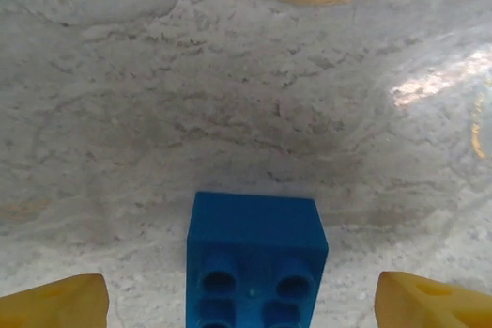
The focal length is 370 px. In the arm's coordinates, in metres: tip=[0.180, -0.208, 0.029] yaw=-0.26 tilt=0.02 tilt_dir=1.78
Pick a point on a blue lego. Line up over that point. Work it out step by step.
Blue lego: pixel (253, 269)
Spot straight below the gripper: (239, 294)
Offset right in the image ≈ 0.003 m
Offset up in the image ≈ 0.012 m
Image right, in the arm's axes = (cos(yaw), sin(yaw)) = (cos(-0.26), sin(-0.26)) = (0.966, -0.257)
Image up, in the arm's axes = (-sin(yaw), cos(yaw)) = (0.257, 0.966)
Move = offset right * image right + offset up * image up = 0.003 * (0.966, -0.257) + 0.012 * (0.257, 0.966) = (0.006, 0.011) m
Goal = tip + move = (0.180, -0.208) + (0.006, 0.011) = (0.186, -0.197) m
Length of the move = sqrt(0.006^2 + 0.011^2) = 0.013 m
Already lined up (within 0.02 m)? 0.013 < 0.02, so yes
